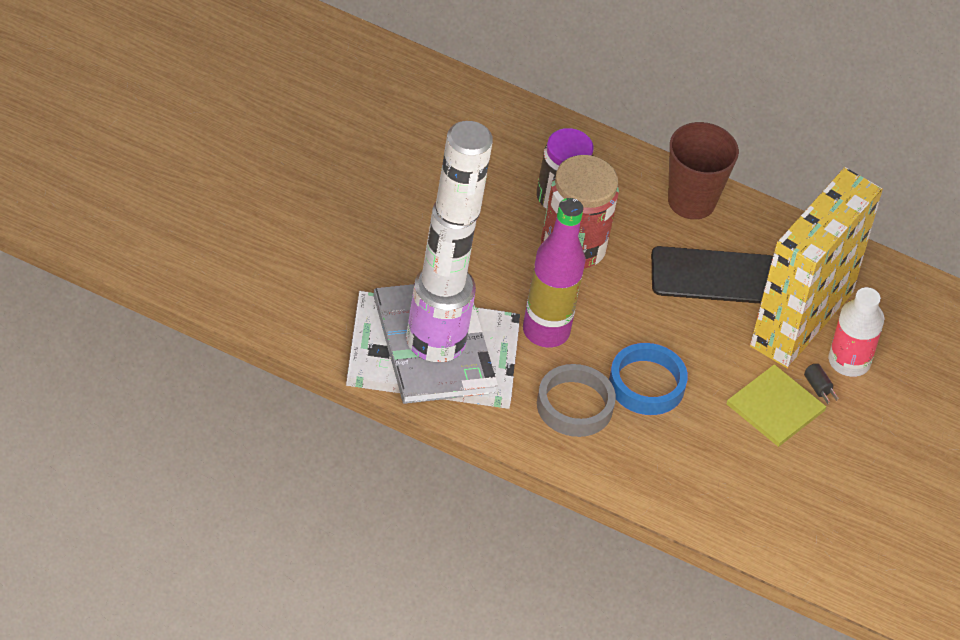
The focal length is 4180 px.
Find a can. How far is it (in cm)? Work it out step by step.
Position in the image: (439, 322)
Edges: (410, 310), (469, 320)
Size in the image = √((469 - 410)² + (320 - 310)²) = 60 px
Physical size ≈ 7.3 cm
Depth = focal length · physical size / size in the image = 4180 · 7.3 / 60 = 508.6 cm
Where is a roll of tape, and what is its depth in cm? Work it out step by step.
Position in the image: (579, 377)
Edges: (538, 392), (613, 407)
Size in the image = √((613 - 538)² + (407 - 392)²) = 76 px
Physical size ≈ 9.4 cm
Depth = focal length · physical size / size in the image = 4180 · 9.4 / 76 = 517.0 cm
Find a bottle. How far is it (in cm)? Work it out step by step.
Position in the image: (556, 280)
Edges: (534, 267), (581, 277)
Size in the image = √((581 - 534)² + (277 - 267)²) = 48 px
Physical size ≈ 5.8 cm
Depth = focal length · physical size / size in the image = 4180 · 5.8 / 48 = 505.1 cm
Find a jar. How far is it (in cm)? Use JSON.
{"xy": [594, 198], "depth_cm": 515.9}
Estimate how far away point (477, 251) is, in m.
5.258
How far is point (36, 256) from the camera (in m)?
5.181
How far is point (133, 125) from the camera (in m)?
5.326
